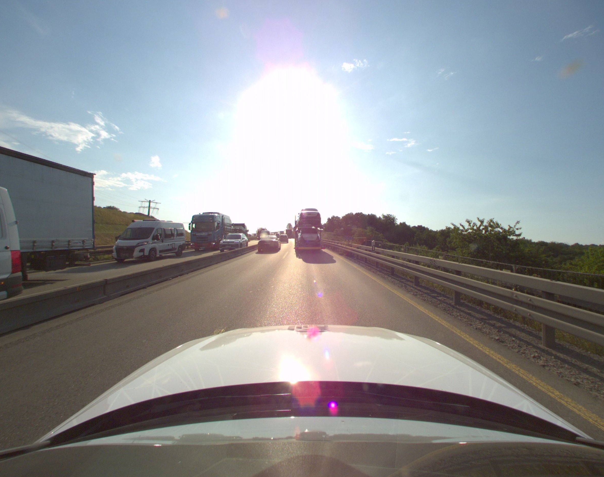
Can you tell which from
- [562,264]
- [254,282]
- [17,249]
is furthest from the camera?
[562,264]

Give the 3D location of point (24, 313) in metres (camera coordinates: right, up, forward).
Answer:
(-4.69, -1.25, 4.27)

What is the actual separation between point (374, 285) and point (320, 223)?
13545 millimetres

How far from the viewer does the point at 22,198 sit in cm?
511

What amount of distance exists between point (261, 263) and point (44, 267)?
8426mm

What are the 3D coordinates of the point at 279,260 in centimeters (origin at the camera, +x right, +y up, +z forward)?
(-132, -127, 1465)

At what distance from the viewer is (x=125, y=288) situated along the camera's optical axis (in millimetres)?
6584

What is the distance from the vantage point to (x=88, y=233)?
9445 mm

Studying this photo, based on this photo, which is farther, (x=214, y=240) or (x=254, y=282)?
(x=214, y=240)

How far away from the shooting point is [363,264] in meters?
12.6

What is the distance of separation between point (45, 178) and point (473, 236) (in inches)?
941

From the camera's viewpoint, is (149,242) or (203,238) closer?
(149,242)

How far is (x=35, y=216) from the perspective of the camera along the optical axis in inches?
210

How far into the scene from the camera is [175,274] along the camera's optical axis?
9.07 metres

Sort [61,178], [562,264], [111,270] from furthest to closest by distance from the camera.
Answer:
1. [562,264]
2. [111,270]
3. [61,178]

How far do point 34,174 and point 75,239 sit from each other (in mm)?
2383

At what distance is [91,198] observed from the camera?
31.7ft

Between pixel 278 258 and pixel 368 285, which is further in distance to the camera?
pixel 278 258

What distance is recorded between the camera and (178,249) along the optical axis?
1803cm

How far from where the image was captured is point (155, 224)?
1551 centimetres

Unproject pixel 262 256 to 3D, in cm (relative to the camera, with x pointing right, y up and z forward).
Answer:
(-284, -123, 1766)

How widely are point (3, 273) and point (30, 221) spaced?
3.72 ft

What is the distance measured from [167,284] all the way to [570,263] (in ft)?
96.3
